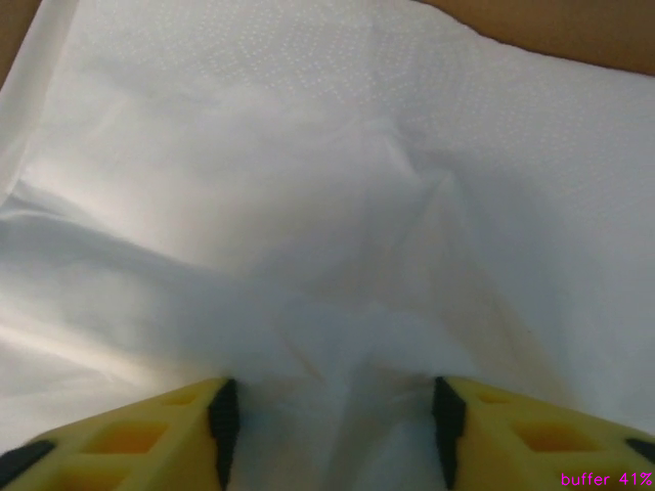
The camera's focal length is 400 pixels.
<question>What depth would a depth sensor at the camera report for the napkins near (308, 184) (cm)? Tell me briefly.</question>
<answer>Depth: 8.7 centimeters.</answer>
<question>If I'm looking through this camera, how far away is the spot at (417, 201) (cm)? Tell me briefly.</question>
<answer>Roughly 8.6 centimeters.</answer>
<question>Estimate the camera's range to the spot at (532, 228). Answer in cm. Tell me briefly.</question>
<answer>About 8.4 centimeters from the camera.</answer>
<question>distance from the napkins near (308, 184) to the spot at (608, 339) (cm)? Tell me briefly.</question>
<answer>6.8 centimeters or so.</answer>
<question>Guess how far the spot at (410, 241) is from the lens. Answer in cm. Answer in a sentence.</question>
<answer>Its depth is about 8.5 centimeters.</answer>
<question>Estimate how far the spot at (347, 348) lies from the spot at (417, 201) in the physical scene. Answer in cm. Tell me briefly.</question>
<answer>~3.4 centimeters</answer>
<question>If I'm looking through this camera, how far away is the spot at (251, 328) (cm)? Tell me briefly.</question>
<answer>Depth: 8.6 centimeters.</answer>
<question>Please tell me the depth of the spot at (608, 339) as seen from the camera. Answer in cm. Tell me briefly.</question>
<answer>About 7.8 centimeters from the camera.</answer>
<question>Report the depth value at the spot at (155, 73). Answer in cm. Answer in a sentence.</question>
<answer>It's 9.4 centimeters away.</answer>
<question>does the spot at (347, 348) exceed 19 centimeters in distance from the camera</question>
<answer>No.</answer>
